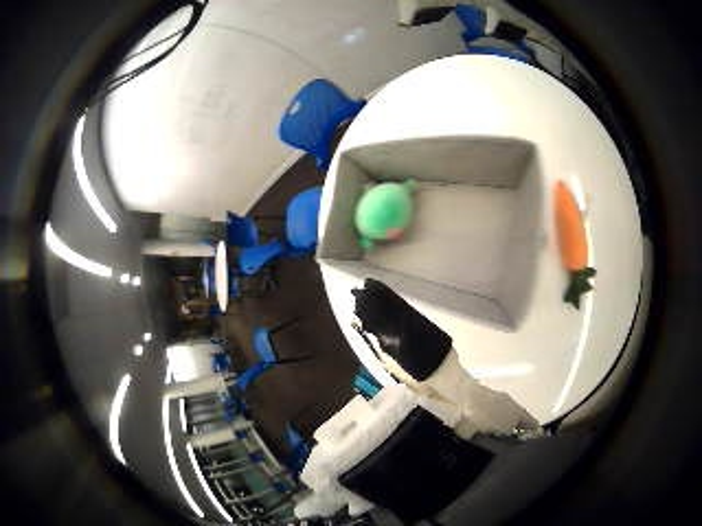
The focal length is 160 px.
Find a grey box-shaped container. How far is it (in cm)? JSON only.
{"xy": [463, 257], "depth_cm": 28.4}
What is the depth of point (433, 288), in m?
0.27
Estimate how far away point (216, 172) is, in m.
2.01
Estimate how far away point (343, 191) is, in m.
0.33
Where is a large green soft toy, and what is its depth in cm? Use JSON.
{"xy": [385, 209], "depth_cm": 29.9}
